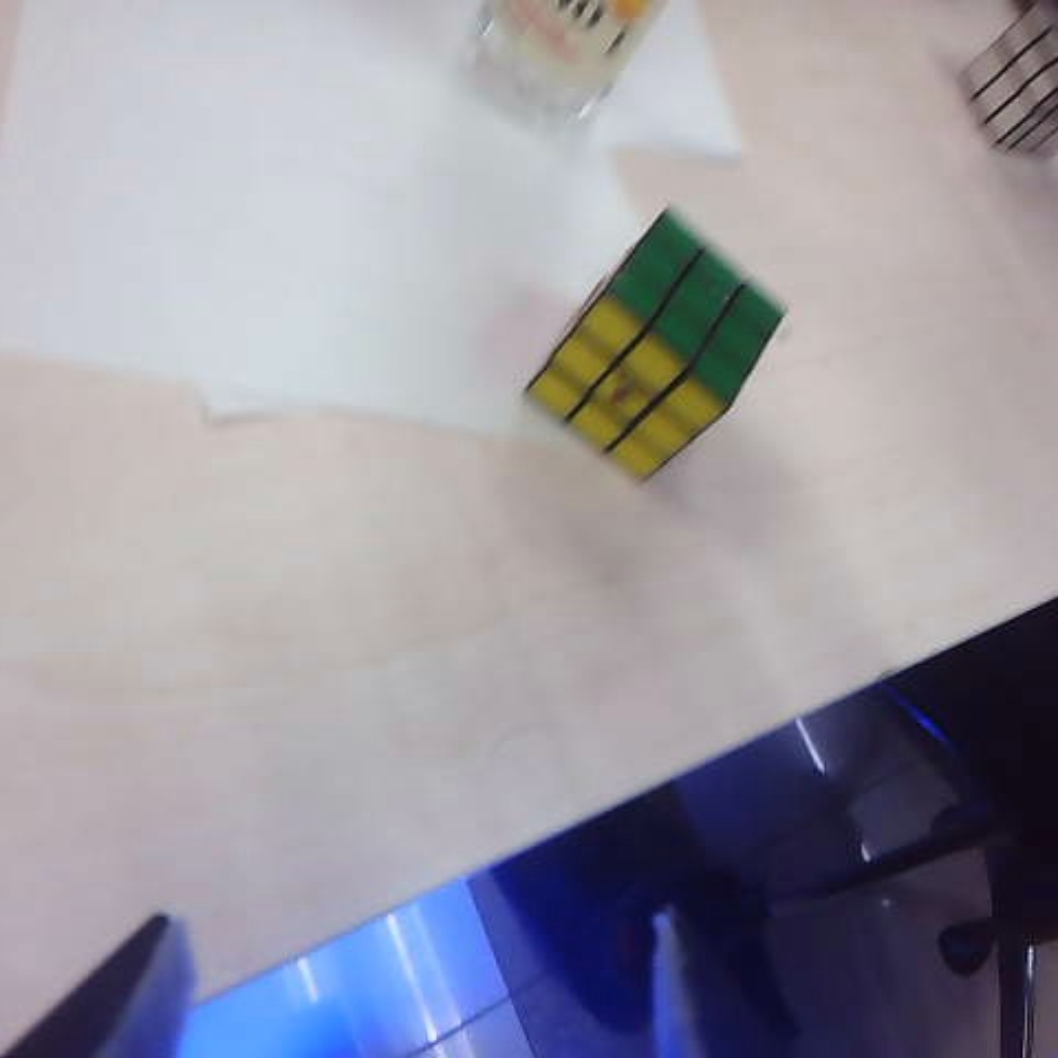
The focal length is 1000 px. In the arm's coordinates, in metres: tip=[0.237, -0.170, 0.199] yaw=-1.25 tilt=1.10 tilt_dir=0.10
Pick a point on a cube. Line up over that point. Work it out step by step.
Cube: pixel (662, 347)
Where the gripper would land: (162, 1051)
Error right in the picture ≈ 0.109 m
Error up in the picture ≈ 0.204 m
Picture right, in the arm's axes = (cos(yaw), sin(yaw)) = (cos(-1.25), sin(-1.25)) = (0.315, -0.949)
Picture up, in the arm's axes = (-sin(yaw), cos(yaw)) = (0.949, 0.315)
Move = error right · picture right + error up · picture up = 0.109 · (0.315, -0.949) + 0.204 · (0.949, 0.315) = (0.228, -0.039) m
Goal = tip + move = (0.237, -0.170) + (0.228, -0.039) = (0.465, -0.209) m
Distance to move = √(0.228² + (-0.039)²) = 0.231 m
Lined up to begin with (within 0.02 m)? 0.231 ≥ 0.02, so no
